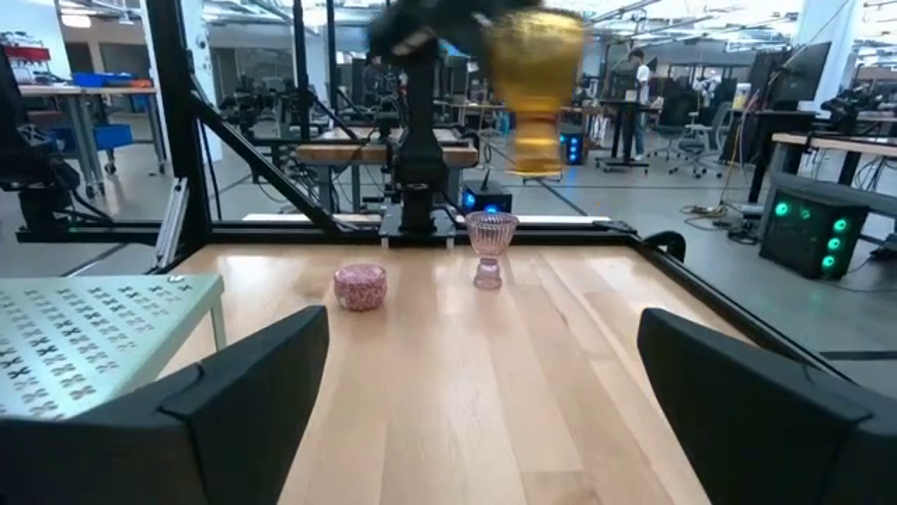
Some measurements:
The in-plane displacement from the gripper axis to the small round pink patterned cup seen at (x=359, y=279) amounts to 111 mm to the left and 159 mm down.
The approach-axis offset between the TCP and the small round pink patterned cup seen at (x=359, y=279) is 382 mm.
